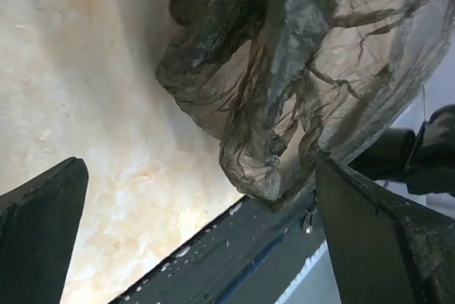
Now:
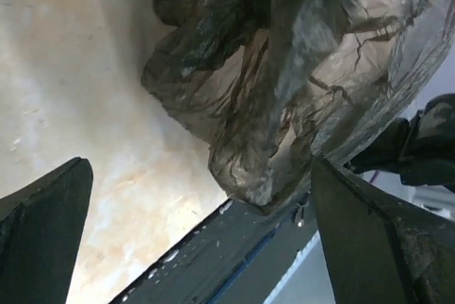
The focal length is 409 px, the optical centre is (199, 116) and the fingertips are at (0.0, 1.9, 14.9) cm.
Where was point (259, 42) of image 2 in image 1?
[264, 39]
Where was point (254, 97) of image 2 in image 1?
[257, 84]
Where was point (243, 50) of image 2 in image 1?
[249, 45]
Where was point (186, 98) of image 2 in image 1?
[196, 90]
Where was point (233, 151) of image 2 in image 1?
[239, 139]
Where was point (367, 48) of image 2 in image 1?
[369, 41]
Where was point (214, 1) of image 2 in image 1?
out of view
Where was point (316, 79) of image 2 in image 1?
[321, 73]
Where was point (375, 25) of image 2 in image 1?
[374, 17]
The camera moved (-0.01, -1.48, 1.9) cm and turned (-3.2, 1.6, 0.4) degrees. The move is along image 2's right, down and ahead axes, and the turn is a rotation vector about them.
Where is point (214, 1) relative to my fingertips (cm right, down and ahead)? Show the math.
In image 1: out of view, so can't triangulate
Depth by eye ≈ 19.2 cm
Right of the camera = (x − centre x) × depth / focal length = (214 − 199) × 19.2 / 409 = 0.7 cm
Down from the camera = (y − centre y) × depth / focal length = (1 − 116) × 19.2 / 409 = -5.4 cm
From the fingertips = (right, down, depth) − fingertips = (0.7, -5.4, 19.2) − (0.0, 1.9, 14.9) = (0.7, -7.3, 4.3) cm
If I closed now, would that point be between the fingertips? no
